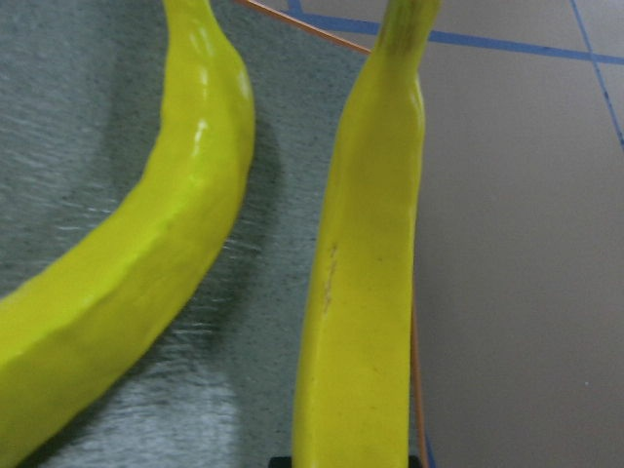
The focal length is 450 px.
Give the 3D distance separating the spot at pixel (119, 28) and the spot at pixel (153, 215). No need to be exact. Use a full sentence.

The vector from the spot at pixel (119, 28) to the spot at pixel (153, 215) has a length of 8 cm.

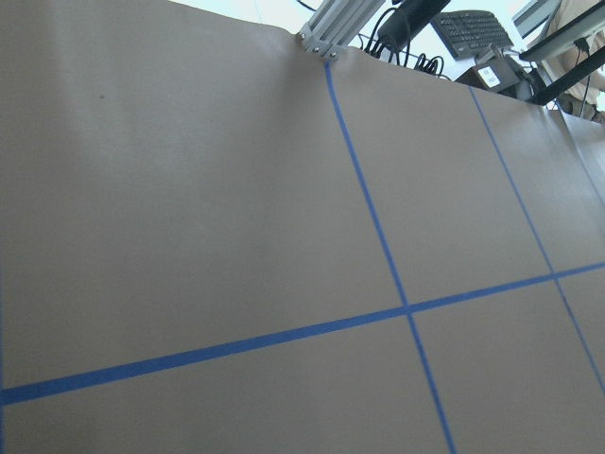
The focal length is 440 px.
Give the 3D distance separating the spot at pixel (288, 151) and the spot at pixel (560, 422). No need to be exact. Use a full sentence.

The vector from the spot at pixel (288, 151) to the spot at pixel (560, 422) has a length of 52 cm.

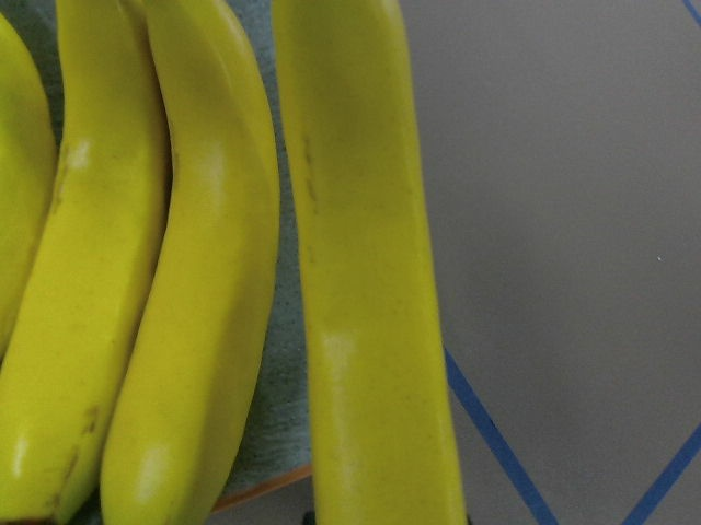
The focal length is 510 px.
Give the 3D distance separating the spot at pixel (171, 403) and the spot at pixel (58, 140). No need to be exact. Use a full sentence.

The vector from the spot at pixel (171, 403) to the spot at pixel (58, 140) has a length of 9 cm.

